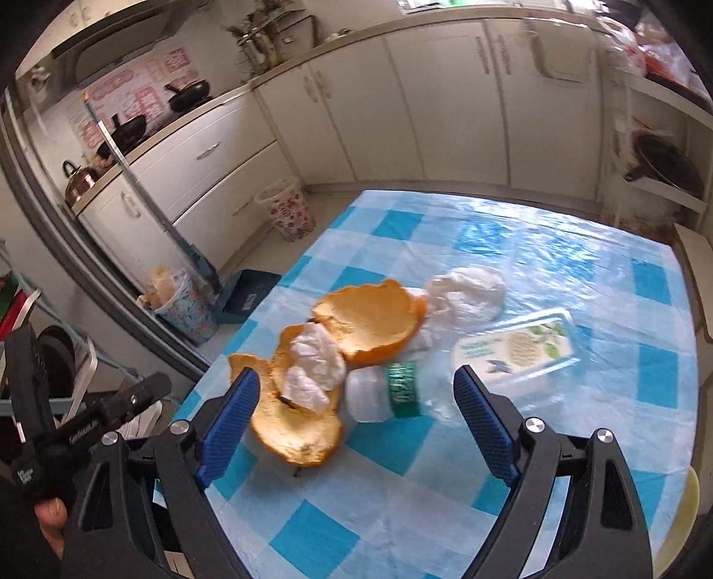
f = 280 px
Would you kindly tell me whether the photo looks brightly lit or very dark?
The photo looks brightly lit, with some shiny reflections.

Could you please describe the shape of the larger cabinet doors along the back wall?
Tall and roughly rectangular

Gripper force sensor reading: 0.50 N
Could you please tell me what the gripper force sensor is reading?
The gripper force sensor is reading 0.50 N.

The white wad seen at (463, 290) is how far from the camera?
23.1 centimeters from the camera.

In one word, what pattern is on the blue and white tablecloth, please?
Checkered

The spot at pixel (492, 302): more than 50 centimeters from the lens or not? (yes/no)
No.

